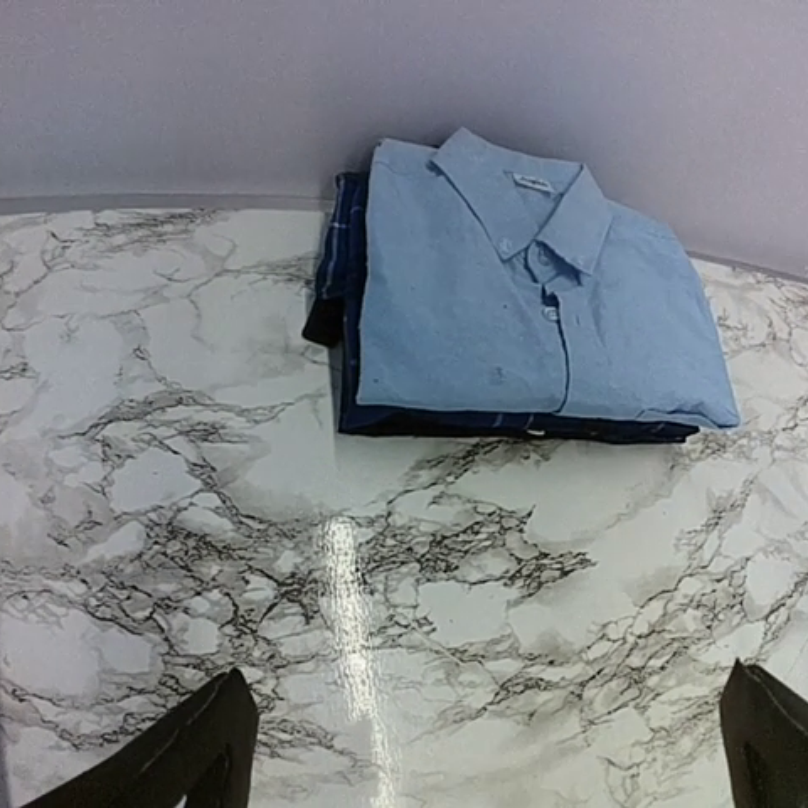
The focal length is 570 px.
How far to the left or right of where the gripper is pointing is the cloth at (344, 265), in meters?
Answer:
0.097 to the left
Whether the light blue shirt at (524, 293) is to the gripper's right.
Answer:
yes
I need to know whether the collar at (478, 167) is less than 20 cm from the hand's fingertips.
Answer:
no
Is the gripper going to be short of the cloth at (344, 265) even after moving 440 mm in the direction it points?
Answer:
no
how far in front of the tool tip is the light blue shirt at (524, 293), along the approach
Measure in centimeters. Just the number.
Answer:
30.4
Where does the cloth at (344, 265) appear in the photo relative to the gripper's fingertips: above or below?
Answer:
above
